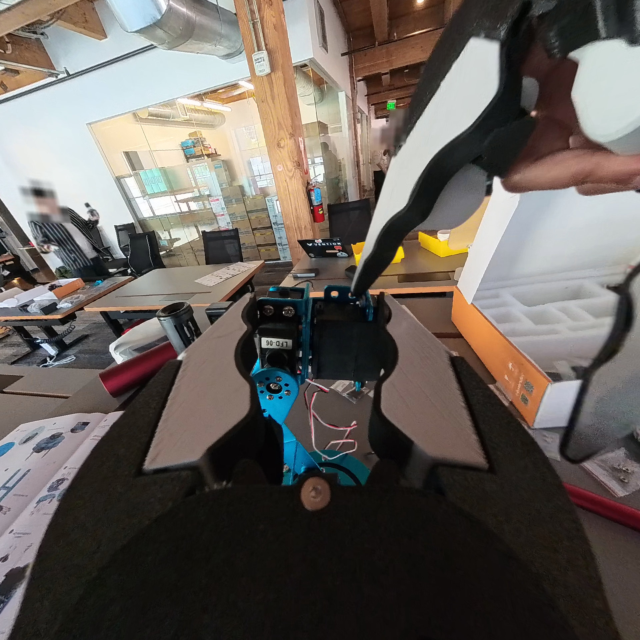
At what distance from the camera does point <382, 294> appear? 13.0cm.
At what distance from the camera does the orange box at <498, 363> appear? 42.6cm.
At what distance from the camera does the blue servo bracket assembly at <323, 332> appear? 13.8cm.
